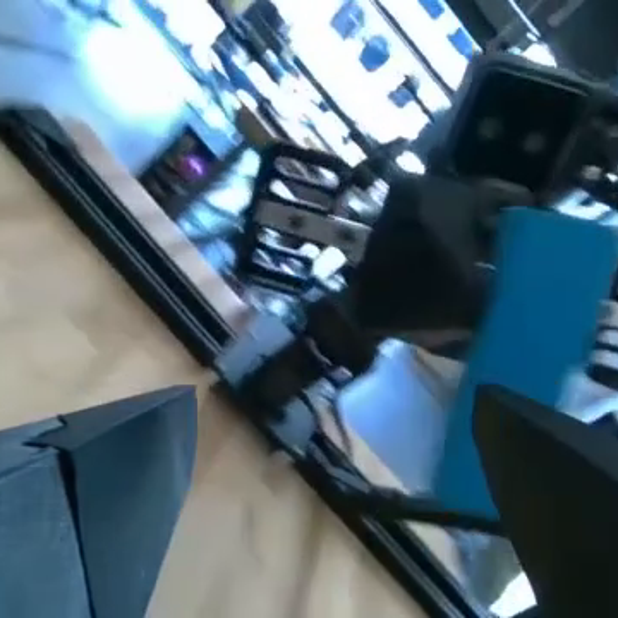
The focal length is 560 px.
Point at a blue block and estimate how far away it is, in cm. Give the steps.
Position in the image: (557, 263)
Opposite edges: (469, 351), (569, 377)
Apparent size = √((569 - 469)² + (377 - 351)²) = 103 px
Actual size ≈ 2.5 cm
Depth = focal length × actual size / apparent size = 560 × 2.5 / 103 = 13.6 cm
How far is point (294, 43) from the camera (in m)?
3.903
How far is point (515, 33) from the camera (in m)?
4.071
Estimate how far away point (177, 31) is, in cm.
403.9
